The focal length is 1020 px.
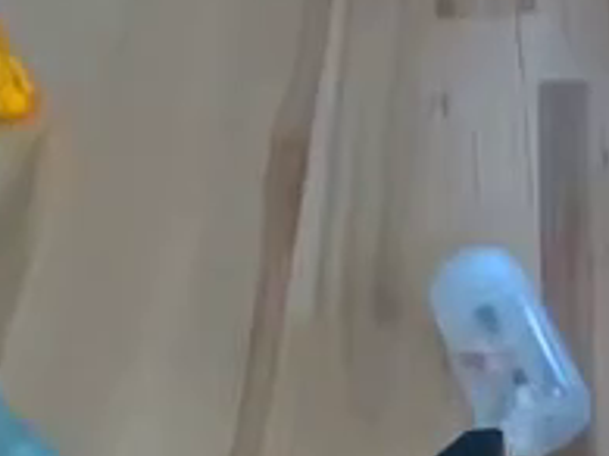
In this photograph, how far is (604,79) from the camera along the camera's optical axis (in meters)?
0.39

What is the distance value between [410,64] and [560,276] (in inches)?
4.84

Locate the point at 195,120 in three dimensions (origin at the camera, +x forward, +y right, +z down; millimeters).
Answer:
(424, -39, -42)

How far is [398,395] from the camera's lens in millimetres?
328

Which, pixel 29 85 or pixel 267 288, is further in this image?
pixel 29 85

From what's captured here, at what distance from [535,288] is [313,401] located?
0.08 metres

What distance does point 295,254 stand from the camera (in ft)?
1.22

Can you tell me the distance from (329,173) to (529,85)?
8.7 centimetres

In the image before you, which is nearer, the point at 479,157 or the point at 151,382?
the point at 151,382

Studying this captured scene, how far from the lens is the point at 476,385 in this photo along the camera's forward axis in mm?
315

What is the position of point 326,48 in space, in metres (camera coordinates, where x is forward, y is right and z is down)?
(0.436, 0.011, -0.074)

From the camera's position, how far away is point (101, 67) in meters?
0.45

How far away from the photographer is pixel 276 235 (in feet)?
1.25

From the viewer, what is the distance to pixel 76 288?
384 millimetres

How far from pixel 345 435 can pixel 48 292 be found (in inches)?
4.86

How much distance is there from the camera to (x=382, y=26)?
1.435 feet

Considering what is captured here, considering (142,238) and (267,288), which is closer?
(267,288)
